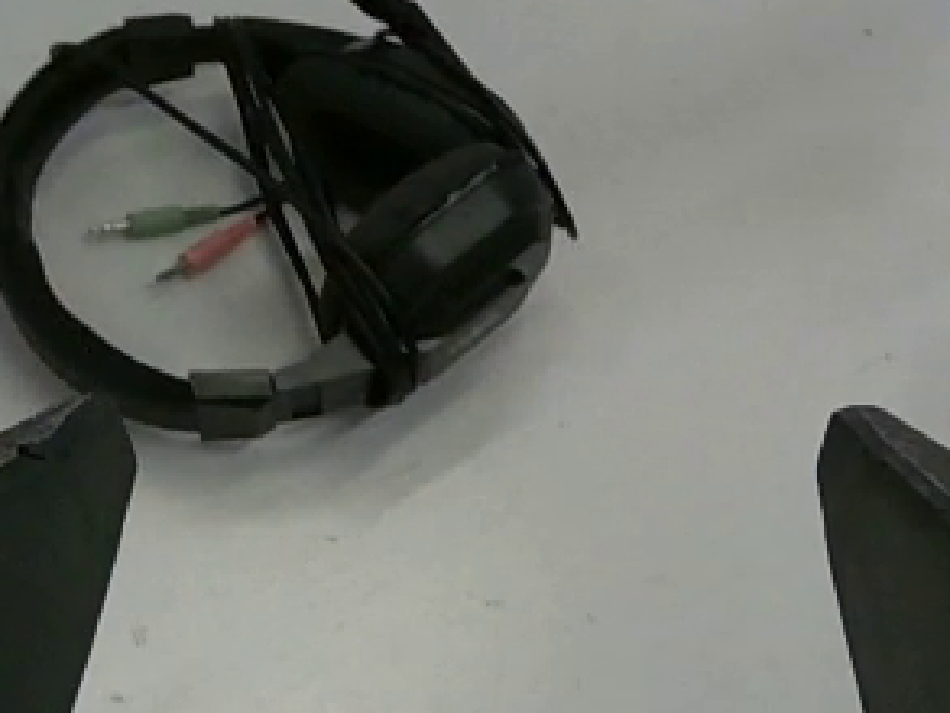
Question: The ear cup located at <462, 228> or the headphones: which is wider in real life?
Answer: headphones

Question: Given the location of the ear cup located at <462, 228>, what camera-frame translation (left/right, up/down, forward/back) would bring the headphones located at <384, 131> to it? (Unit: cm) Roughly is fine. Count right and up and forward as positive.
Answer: (3, -4, -3)

